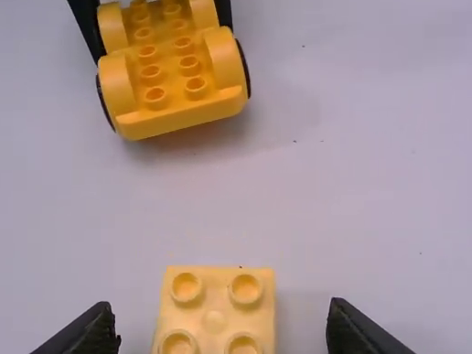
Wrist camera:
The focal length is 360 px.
Operator: How far is the pale yellow block at 212,323 from where the fingertips are? Answer in metres.
Robot: 0.003 m
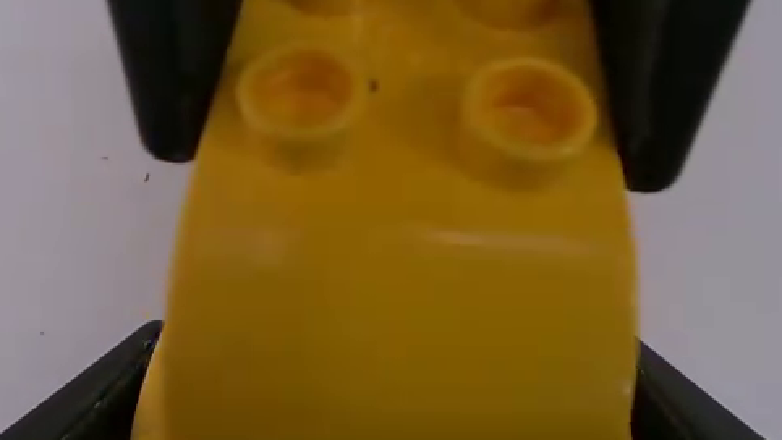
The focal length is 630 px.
Operator: How far is the studs from where the fingertips are? Answer in metres.
Robot: 0.059 m
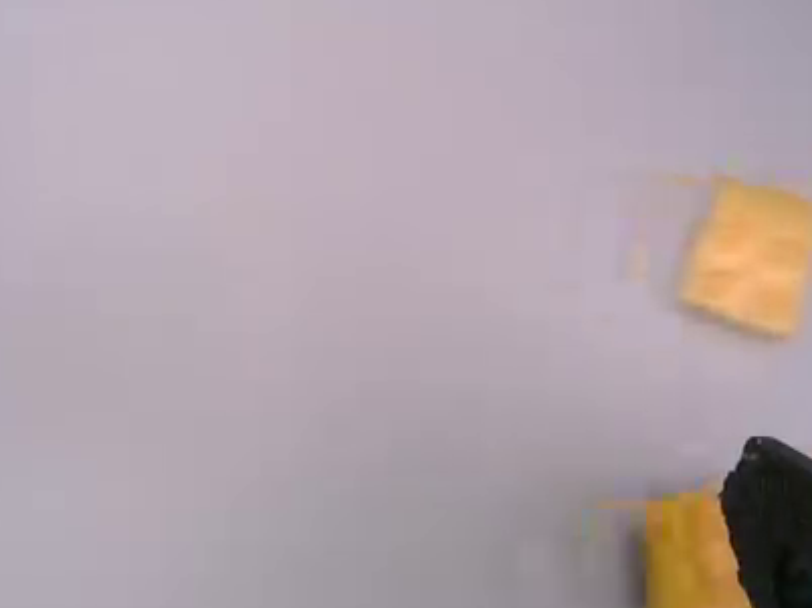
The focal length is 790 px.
Operator: How far is the small block at 756,257 from where the fingertips are? Answer in metres.
Robot: 0.202 m
